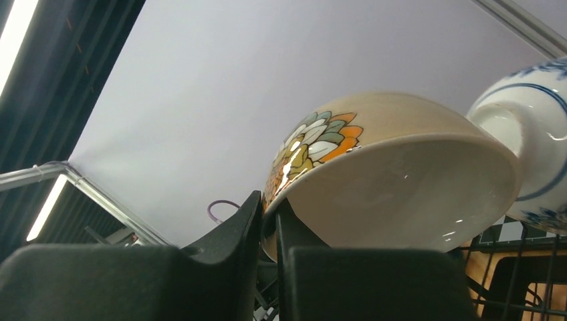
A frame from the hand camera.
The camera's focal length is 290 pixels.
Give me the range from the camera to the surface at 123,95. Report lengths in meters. ~0.814 m
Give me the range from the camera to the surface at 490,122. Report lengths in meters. ~0.184 m
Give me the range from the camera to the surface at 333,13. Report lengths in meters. ~0.686 m
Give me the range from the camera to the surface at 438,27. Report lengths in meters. ~0.657 m
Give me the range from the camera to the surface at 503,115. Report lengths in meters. ~0.175 m
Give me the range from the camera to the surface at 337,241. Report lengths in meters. ~0.187 m
